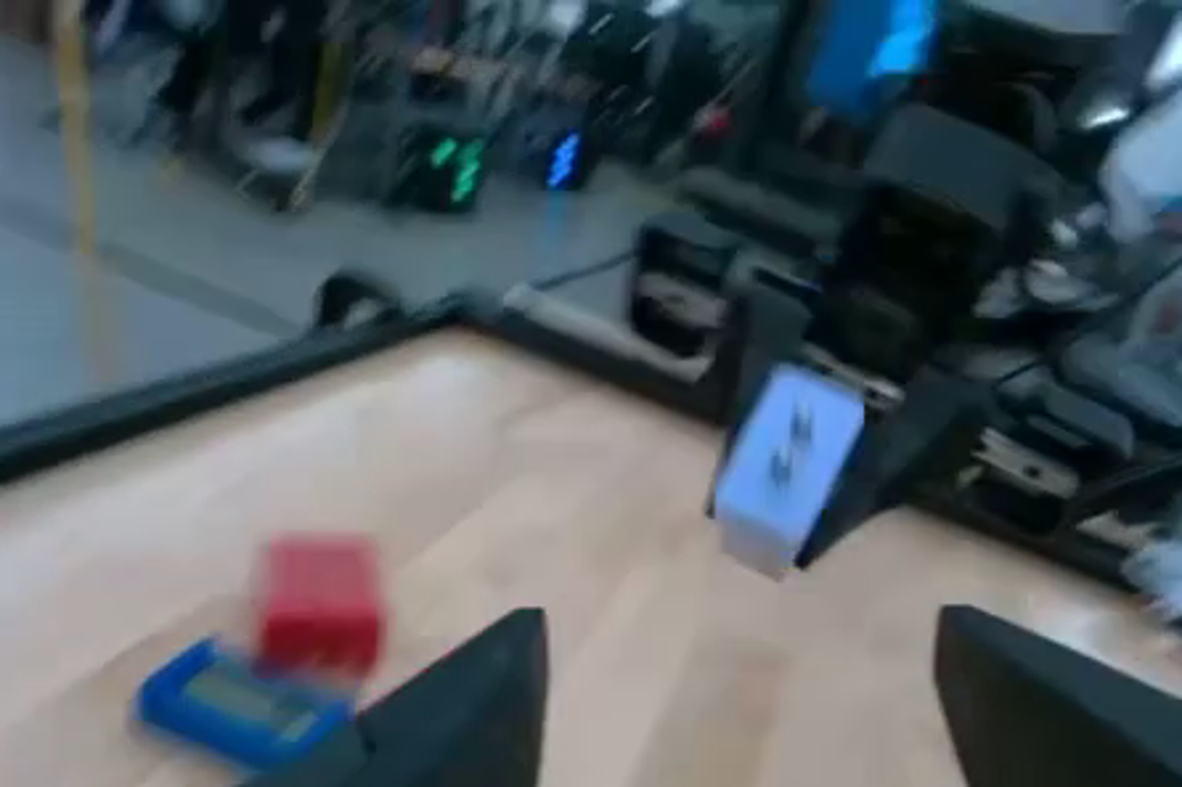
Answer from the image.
### With the camera turning leftward, would whatever is at the centre of the current view leave the shot later or earlier than the blue block at (791, 480)?
later

### With pixel rows counted downward from the top edge, which has the smaller row number, the blue block at (791, 480) or the red block at (319, 600)?
the blue block

### Zoomed in at the top of this image and scrolling down, which of the red block at (319, 600) or the blue block at (791, 480) comes into view first?
the blue block

### Which side of the image centre is crowded by the blue block at (791, 480), right or left?
right

### If the photo were flipped vertically, which side would the red block at (319, 600) be on, right or left?
left

